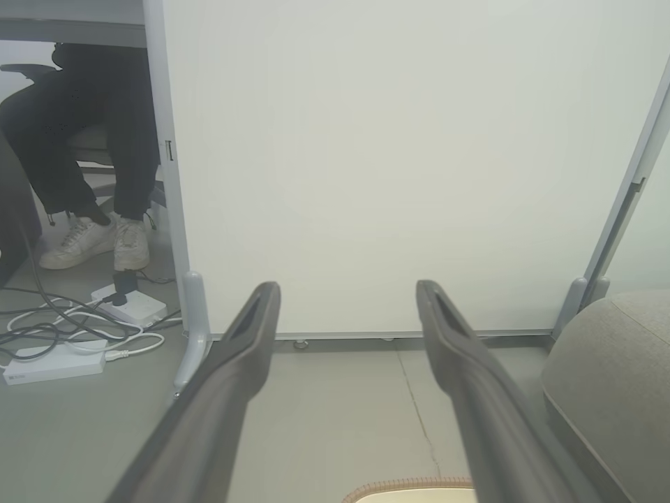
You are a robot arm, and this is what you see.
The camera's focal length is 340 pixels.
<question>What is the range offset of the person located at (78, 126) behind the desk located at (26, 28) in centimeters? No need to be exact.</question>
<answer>44 cm.</answer>
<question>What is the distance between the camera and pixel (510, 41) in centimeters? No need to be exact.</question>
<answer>61 cm.</answer>
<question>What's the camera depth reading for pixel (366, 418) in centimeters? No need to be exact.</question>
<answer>70 cm.</answer>
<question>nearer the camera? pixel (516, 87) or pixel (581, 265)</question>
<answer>Pixel (516, 87).</answer>
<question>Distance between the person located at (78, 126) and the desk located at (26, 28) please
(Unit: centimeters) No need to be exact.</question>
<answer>48 cm.</answer>
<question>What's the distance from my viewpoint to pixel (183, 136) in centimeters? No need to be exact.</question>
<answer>63 cm.</answer>
